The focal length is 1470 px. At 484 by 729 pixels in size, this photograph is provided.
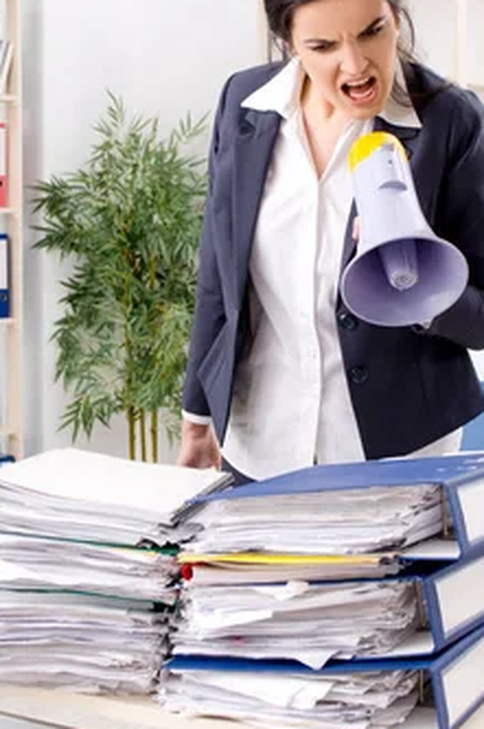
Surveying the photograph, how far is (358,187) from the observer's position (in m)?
1.50

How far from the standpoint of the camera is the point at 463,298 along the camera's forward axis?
1887 mm

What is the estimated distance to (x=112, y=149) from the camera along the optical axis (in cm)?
535

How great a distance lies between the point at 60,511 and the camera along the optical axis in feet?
4.89

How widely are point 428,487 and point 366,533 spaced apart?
72 millimetres

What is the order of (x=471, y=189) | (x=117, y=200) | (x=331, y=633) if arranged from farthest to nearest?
(x=117, y=200)
(x=471, y=189)
(x=331, y=633)

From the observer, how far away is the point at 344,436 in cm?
205

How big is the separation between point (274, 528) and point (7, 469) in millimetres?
376

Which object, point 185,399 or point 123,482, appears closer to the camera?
point 123,482

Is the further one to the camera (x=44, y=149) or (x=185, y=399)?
(x=44, y=149)

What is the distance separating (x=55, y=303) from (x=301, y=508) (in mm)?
3995

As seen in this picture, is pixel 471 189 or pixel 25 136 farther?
pixel 25 136

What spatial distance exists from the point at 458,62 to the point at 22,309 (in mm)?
1855

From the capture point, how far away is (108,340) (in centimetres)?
531

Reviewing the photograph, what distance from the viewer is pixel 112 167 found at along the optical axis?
17.1ft

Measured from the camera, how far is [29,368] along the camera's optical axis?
5.32m

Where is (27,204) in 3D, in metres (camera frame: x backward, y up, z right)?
(-5.25, 0.57, -0.77)

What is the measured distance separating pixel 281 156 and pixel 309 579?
0.88 metres

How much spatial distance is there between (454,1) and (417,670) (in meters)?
3.26

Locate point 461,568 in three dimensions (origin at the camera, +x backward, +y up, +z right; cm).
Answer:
(-139, -19, 21)

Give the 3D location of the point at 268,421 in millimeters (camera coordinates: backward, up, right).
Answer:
(-2101, -81, 37)

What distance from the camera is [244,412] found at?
2.13 meters

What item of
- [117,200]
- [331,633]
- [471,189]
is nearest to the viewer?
[331,633]
